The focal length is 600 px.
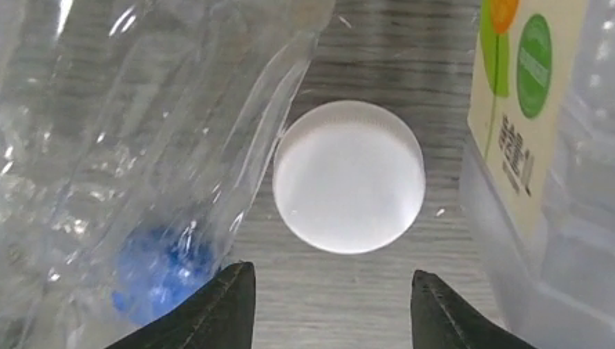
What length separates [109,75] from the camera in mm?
154

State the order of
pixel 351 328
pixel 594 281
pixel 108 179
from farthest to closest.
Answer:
pixel 351 328 > pixel 108 179 > pixel 594 281

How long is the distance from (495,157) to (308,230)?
0.057 metres

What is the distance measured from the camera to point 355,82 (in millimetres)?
152

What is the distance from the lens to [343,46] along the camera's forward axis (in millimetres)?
148

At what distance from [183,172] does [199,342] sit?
3.04 inches

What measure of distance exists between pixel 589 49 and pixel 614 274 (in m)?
0.034

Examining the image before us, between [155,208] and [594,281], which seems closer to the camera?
[594,281]

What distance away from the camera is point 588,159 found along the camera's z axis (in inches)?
3.37

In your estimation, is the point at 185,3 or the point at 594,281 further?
the point at 185,3

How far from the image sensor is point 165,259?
17.2 cm

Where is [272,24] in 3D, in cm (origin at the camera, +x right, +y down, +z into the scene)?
(-0.8, -3.6, 14.7)

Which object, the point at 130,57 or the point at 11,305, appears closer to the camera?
the point at 130,57

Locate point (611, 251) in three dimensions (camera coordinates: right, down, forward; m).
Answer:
(0.046, 0.011, 0.086)

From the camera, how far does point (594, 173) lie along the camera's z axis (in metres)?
0.085

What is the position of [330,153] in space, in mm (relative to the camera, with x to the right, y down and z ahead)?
(6, -5, 148)

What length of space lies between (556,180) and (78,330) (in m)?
0.154

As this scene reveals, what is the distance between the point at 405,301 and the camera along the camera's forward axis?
183mm

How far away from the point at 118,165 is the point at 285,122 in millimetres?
47

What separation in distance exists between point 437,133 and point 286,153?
4.0 cm

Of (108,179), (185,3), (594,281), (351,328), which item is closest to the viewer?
(594,281)

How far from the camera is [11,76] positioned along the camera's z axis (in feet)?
0.507

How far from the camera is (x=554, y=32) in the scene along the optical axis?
3.55 inches
